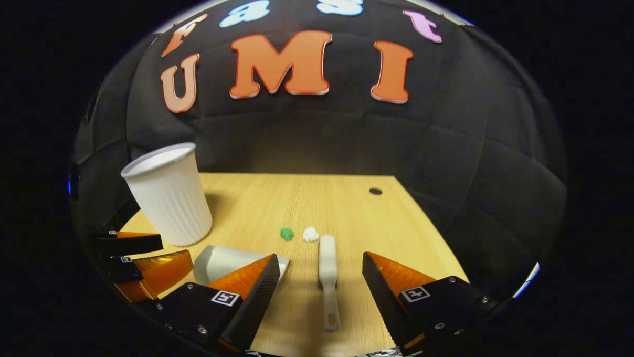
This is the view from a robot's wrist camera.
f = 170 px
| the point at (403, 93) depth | 503 mm. |
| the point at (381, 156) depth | 634 mm. |
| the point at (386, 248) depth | 323 mm. |
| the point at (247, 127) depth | 576 mm. |
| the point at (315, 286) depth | 231 mm. |
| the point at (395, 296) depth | 65 mm. |
